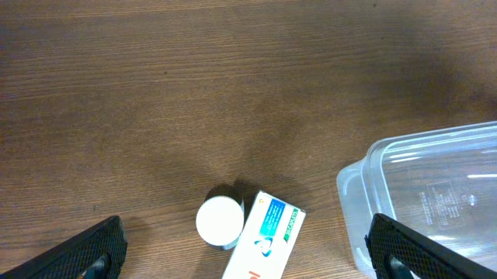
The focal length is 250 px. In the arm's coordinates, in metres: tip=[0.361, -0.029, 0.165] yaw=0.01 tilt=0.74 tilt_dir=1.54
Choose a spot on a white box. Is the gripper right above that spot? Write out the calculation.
White box: pixel (268, 236)
Spot straight below the gripper: (243, 223)
Error right in the picture ~ 0.025 m
Error up in the picture ~ -0.014 m
Picture right, in the arm's axes = (cos(yaw), sin(yaw)) = (cos(0.01), sin(0.01)) = (1.000, 0.010)
Picture up, in the arm's axes = (-sin(yaw), cos(yaw)) = (-0.010, 1.000)
Move = error right * picture right + error up * picture up = 0.025 * (1.000, 0.010) + (-0.014) * (-0.010, 1.000) = (0.025, -0.014) m
Target = tip + move = (0.361, -0.029) + (0.025, -0.014) = (0.386, -0.043) m
Length of the move = sqrt(0.025**2 + (-0.014)**2) = 0.029 m
Lined up (within 0.02 m)? 0.029 >= 0.02, so no
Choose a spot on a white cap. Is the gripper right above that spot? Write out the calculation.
White cap: pixel (220, 214)
Spot straight below the gripper: (243, 223)
Error right in the picture ~ -0.014 m
Error up in the picture ~ 0.005 m
Picture right, in the arm's axes = (cos(yaw), sin(yaw)) = (cos(0.01), sin(0.01)) = (1.000, 0.010)
Picture up, in the arm's axes = (-sin(yaw), cos(yaw)) = (-0.010, 1.000)
Move = error right * picture right + error up * picture up = -0.014 * (1.000, 0.010) + 0.005 * (-0.010, 1.000) = (-0.014, 0.005) m
Target = tip + move = (0.361, -0.029) + (-0.014, 0.005) = (0.347, -0.024) m
Length of the move = sqrt((-0.014)**2 + 0.005**2) = 0.015 m
Lined up (within 0.02 m)? 0.015 < 0.02, so yes
